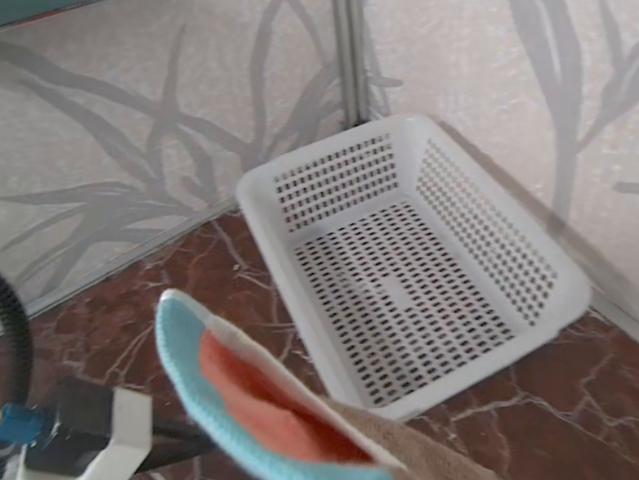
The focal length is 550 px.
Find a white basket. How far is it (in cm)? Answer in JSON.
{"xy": [428, 284], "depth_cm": 66.0}
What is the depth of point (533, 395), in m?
0.566
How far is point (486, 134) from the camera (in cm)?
71.6
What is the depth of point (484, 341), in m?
0.603
